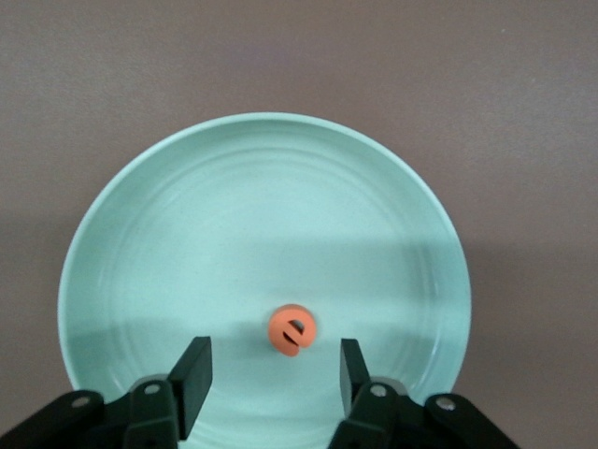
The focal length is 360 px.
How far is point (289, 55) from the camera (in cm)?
18.4
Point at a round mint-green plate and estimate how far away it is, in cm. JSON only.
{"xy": [249, 214], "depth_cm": 18.7}
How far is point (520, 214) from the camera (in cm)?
20.3
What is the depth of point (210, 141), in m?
0.170
